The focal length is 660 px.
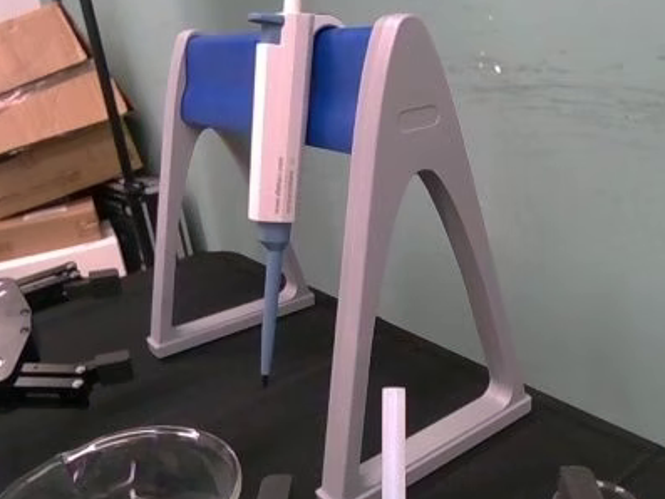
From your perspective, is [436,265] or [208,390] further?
[436,265]

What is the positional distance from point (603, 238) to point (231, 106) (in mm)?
434

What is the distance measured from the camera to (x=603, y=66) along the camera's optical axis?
2.099 feet

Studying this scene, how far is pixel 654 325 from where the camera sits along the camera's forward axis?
2.227 ft

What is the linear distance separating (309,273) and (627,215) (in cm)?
72.1

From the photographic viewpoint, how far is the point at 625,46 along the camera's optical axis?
613mm

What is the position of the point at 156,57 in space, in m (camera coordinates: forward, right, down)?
(1.579, -0.407, -0.447)

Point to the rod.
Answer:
(392, 483)

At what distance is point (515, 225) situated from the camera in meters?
0.803

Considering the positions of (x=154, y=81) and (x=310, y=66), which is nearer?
(x=310, y=66)

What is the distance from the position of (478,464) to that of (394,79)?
0.245 metres

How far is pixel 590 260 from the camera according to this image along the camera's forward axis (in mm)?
723

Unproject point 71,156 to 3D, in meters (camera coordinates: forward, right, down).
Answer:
(1.723, -0.656, -0.234)

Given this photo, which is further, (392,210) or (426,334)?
(426,334)

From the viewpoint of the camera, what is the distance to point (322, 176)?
45.71 inches

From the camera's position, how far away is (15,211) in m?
1.717

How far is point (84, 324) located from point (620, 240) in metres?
0.568

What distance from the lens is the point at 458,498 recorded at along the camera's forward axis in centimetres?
38.6
